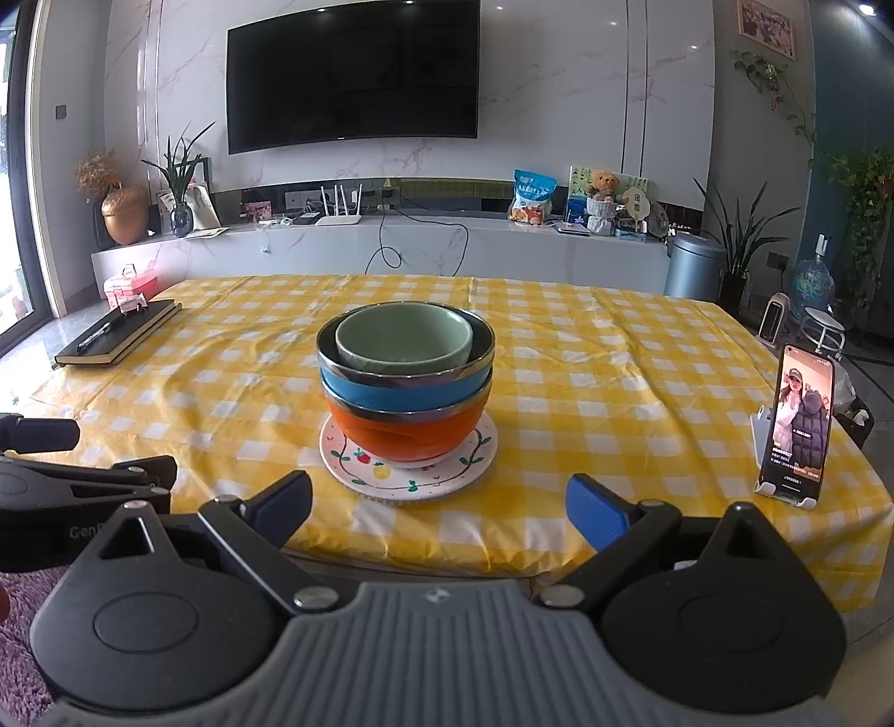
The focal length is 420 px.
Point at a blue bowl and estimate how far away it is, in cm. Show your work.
Location: (451, 392)
Edges: (331, 390), (480, 388)
Size in the image = √((480 - 331)² + (390 - 388)²) = 149 px
Physical size ≈ 10.1 cm
Distance = focal length · physical size / size in the image = 420 · 10.1 / 149 = 28.5 cm
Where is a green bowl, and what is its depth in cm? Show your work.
Location: (402, 336)
Edges: (335, 338), (472, 338)
Size in the image = 472 - 335 = 137 px
Physical size ≈ 10.0 cm
Distance = focal length · physical size / size in the image = 420 · 10.0 / 137 = 30.7 cm
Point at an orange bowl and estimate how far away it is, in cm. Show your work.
Location: (405, 435)
Edges: (337, 423), (479, 418)
Size in the image = √((479 - 337)² + (423 - 418)²) = 142 px
Physical size ≈ 10.2 cm
Distance = focal length · physical size / size in the image = 420 · 10.2 / 142 = 30.2 cm
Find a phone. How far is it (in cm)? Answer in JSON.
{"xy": [796, 448], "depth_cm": 28.9}
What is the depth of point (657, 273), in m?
1.721
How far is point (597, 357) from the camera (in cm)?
52.3
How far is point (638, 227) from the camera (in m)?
1.749
